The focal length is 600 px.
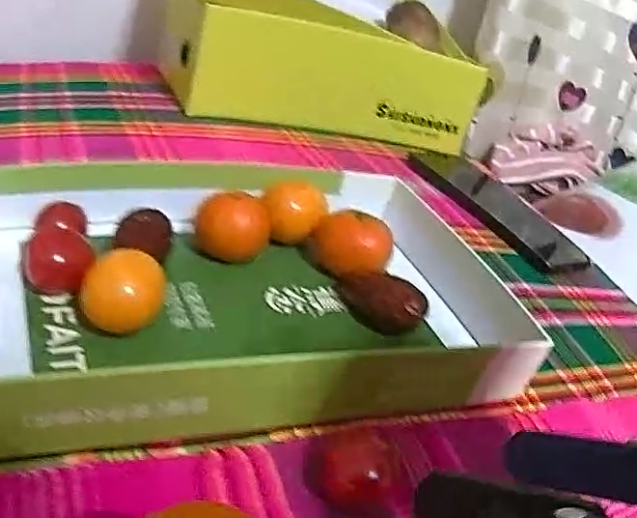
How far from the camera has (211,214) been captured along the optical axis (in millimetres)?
279

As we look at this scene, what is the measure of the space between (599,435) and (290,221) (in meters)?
0.193

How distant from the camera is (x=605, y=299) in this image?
0.420 meters

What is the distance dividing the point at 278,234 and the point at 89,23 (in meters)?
0.431

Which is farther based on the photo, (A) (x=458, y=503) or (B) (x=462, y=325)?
(B) (x=462, y=325)

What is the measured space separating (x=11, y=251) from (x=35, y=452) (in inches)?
4.86

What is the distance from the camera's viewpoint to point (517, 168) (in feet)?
2.555

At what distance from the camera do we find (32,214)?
0.890 ft

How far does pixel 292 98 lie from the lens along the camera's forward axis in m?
0.495

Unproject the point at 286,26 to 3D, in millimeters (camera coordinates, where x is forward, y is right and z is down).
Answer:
(454, -17, -188)

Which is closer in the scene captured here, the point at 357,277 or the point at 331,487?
the point at 331,487

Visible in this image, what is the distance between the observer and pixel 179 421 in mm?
185

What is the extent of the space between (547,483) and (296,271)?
0.165m

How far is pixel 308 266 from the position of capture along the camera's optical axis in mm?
310

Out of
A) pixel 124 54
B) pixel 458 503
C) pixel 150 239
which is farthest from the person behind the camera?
pixel 124 54

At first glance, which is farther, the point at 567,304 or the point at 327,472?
the point at 567,304

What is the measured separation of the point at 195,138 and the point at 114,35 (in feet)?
0.881

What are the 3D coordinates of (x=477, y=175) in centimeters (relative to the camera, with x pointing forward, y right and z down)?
(51.8, 14.2, -7.9)

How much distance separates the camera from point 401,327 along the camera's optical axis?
0.270 m

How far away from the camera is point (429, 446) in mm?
228

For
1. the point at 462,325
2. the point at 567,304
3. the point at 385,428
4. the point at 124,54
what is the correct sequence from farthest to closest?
the point at 124,54 → the point at 567,304 → the point at 462,325 → the point at 385,428

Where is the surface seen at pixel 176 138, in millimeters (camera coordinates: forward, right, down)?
(423, -99, -91)

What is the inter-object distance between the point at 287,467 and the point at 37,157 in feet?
0.876
